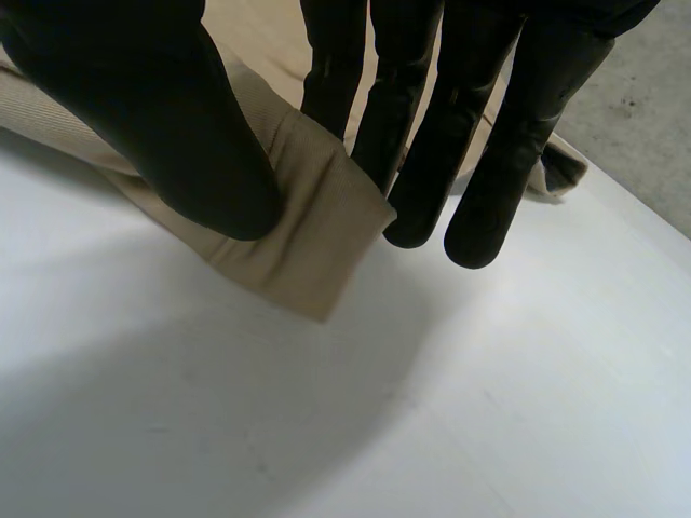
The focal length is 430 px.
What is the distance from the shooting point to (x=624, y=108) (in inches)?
20.76

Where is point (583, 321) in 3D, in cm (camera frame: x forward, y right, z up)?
(30.1, 17.2, -4.7)

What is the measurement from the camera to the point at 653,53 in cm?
49.8

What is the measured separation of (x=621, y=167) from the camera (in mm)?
543

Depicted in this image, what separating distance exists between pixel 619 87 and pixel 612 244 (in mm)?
255

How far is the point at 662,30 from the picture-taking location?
489 mm

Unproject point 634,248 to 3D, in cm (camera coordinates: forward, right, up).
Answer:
(41.6, 28.8, 0.7)

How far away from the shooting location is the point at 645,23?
0.497 metres

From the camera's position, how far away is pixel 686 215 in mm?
512

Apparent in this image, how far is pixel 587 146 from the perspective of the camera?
22.12 inches

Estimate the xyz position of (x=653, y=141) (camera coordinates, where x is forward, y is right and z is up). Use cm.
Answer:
(51.7, 38.3, 13.9)

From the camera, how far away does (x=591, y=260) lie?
35.6cm

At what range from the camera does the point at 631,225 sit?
1.494 ft
